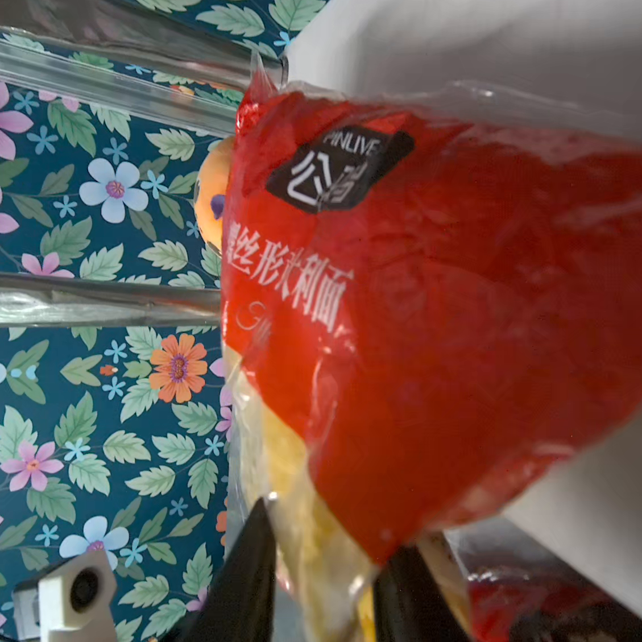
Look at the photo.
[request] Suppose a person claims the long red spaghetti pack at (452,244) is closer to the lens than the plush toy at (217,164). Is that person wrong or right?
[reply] right
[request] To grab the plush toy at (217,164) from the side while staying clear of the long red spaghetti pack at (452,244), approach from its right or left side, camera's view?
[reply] left
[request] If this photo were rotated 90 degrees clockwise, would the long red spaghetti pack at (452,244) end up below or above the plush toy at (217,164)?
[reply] below
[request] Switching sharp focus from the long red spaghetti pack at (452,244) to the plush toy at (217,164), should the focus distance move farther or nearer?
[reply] farther
